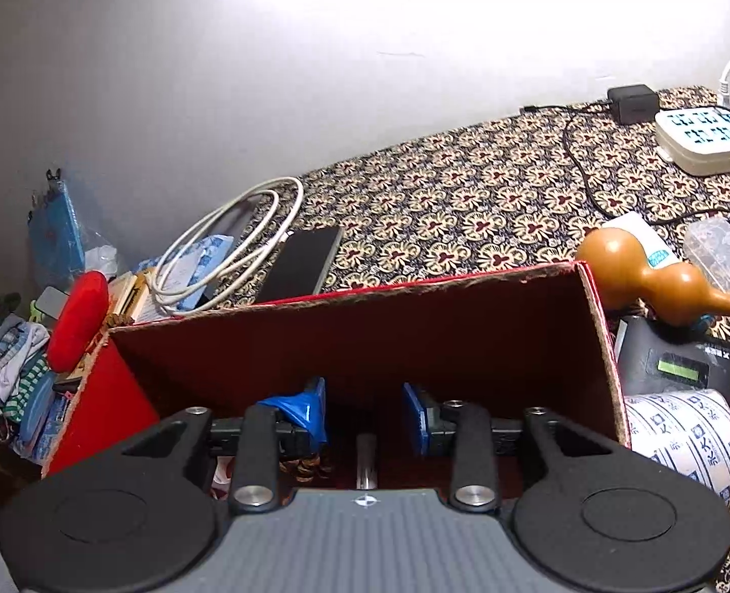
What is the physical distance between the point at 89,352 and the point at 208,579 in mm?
559

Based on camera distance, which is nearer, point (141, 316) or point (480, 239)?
point (480, 239)

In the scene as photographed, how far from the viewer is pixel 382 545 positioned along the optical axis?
0.046 metres

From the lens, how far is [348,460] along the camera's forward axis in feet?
0.705

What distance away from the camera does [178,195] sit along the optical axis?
588 mm

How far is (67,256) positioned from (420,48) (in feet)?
2.317

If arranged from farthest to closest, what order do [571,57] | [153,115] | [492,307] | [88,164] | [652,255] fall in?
[88,164] → [153,115] → [571,57] → [652,255] → [492,307]

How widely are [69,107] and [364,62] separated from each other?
525 millimetres

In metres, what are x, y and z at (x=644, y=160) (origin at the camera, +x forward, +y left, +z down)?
(0.292, -0.289, -0.140)

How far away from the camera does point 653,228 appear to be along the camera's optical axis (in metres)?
0.239

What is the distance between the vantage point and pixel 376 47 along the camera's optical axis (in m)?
0.399

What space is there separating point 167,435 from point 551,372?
0.477 ft

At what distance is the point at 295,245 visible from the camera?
398 millimetres

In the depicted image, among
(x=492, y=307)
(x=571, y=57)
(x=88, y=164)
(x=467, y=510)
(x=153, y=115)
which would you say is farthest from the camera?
(x=88, y=164)

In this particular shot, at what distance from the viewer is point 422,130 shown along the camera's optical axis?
477 mm

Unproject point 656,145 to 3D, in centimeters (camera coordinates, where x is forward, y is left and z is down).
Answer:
(29.7, -32.1, -16.6)

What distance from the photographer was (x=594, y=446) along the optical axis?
0.065m

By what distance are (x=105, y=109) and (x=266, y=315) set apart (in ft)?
1.937

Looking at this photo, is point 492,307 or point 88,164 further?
point 88,164

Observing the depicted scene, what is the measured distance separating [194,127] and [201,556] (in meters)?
0.593

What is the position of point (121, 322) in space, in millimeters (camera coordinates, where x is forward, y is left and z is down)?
(447, 340, 36)

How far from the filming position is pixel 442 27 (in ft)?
1.213
